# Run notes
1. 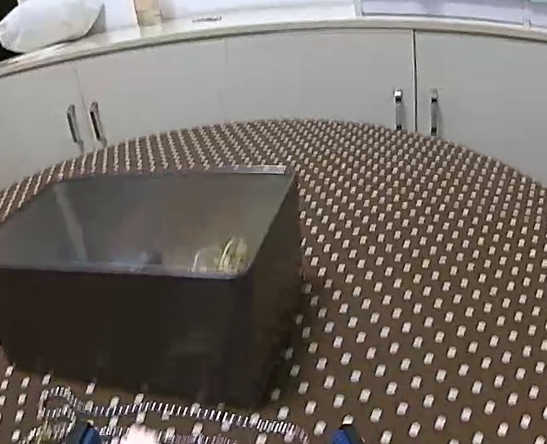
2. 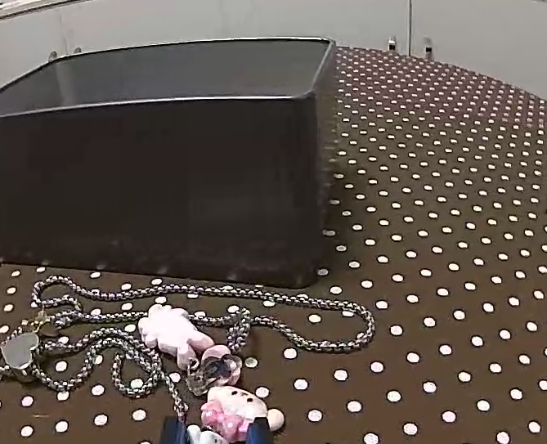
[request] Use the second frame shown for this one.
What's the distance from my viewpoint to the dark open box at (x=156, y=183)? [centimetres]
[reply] 16.3
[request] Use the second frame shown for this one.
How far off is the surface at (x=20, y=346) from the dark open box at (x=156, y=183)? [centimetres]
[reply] 6.9
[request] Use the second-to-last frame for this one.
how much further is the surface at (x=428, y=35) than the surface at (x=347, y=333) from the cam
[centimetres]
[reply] 65.9
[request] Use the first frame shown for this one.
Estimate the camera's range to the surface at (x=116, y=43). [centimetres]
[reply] 104.5
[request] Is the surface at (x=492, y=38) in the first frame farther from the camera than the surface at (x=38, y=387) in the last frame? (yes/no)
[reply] Yes
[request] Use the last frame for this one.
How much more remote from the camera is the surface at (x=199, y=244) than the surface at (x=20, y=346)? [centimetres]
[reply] 3.1
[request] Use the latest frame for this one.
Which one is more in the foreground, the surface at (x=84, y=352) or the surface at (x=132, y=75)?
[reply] surface at (x=84, y=352)
